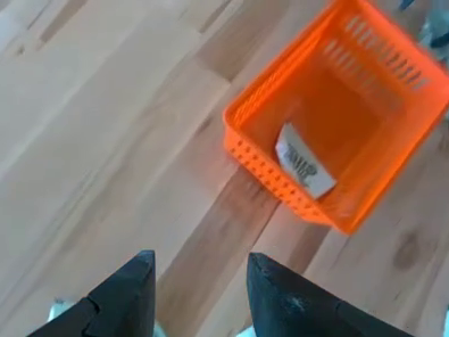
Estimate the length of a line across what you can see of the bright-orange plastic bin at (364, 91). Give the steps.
True size ≈ 15.1 cm
Edges: (272, 191), (407, 35)
Size in the image = √((407 - 272)² + (191 - 35)²) = 206 px
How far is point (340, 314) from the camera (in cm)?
6.9
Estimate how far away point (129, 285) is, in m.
0.08
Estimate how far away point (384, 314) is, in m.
0.29
